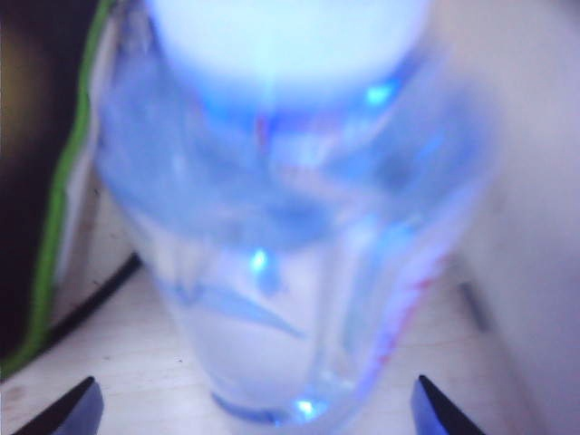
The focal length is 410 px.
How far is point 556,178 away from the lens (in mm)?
146

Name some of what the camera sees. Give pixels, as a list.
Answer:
- white cap (285,33)
- mineral water bottle (290,245)

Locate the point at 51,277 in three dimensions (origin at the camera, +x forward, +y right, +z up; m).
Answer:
(0.137, -0.081, -0.020)

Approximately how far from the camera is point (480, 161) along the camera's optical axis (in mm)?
192

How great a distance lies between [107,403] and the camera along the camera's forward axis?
0.174 meters

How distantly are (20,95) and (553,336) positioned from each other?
0.252 metres

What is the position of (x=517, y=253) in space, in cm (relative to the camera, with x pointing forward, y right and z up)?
(17.1, 9.2, -1.5)

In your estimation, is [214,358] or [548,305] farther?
[214,358]

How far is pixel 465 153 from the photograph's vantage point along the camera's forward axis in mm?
203

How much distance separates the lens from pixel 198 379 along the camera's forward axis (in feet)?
0.594

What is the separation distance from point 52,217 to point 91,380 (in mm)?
84

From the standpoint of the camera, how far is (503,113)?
172 millimetres

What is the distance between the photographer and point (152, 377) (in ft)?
0.595

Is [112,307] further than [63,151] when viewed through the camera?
Yes

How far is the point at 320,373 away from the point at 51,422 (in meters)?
0.125

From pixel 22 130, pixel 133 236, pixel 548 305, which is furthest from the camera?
pixel 133 236

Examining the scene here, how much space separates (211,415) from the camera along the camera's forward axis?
0.172 metres

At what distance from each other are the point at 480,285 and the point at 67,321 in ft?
0.651
